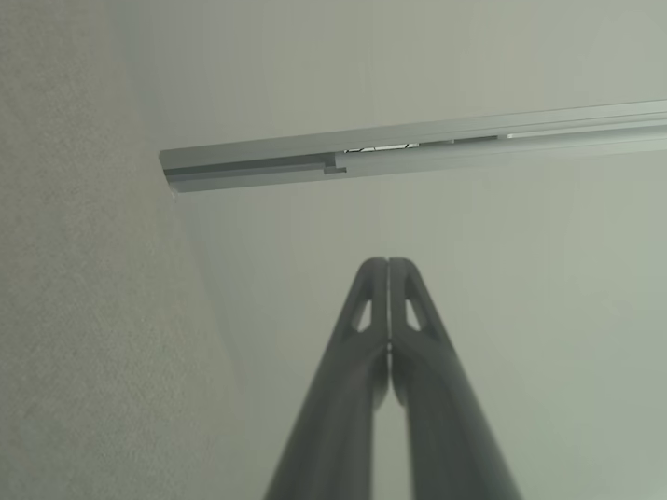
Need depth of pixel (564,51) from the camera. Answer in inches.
Pixel (564,51) sits about 22.7 in away.
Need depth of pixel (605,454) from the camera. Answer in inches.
Pixel (605,454) sits about 38.7 in away.
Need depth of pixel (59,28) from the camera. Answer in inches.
Pixel (59,28) sits about 10.6 in away.
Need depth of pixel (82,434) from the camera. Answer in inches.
Pixel (82,434) sits about 9.6 in away.
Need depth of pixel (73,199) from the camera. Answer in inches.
Pixel (73,199) sits about 10.4 in away.
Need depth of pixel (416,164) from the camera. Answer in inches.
Pixel (416,164) sits about 26.8 in away.
